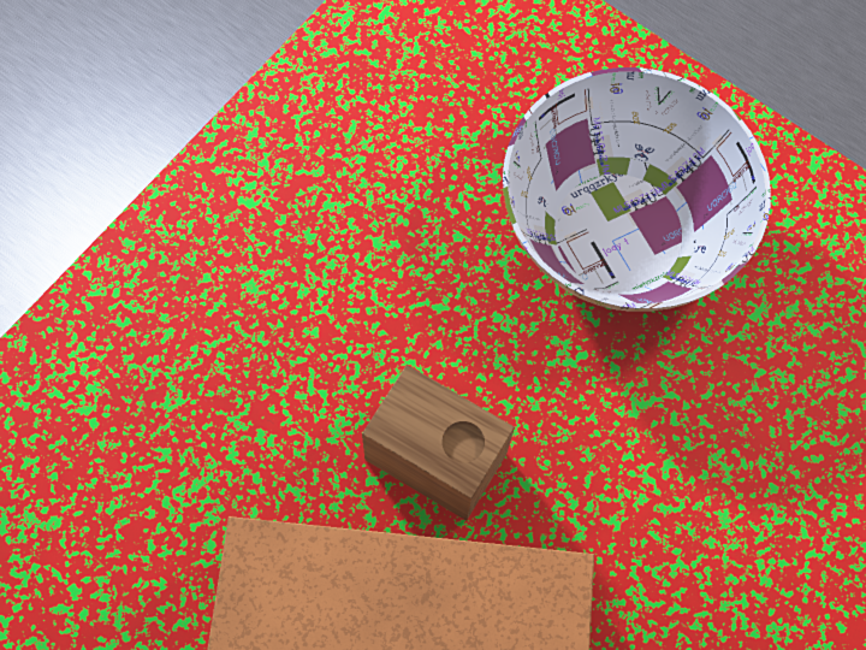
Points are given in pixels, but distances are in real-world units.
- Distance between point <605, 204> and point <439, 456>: 235 mm
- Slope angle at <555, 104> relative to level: 75°
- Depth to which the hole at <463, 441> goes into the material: 6 mm
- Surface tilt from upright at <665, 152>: 33°
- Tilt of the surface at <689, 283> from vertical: 31°
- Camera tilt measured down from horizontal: 69°
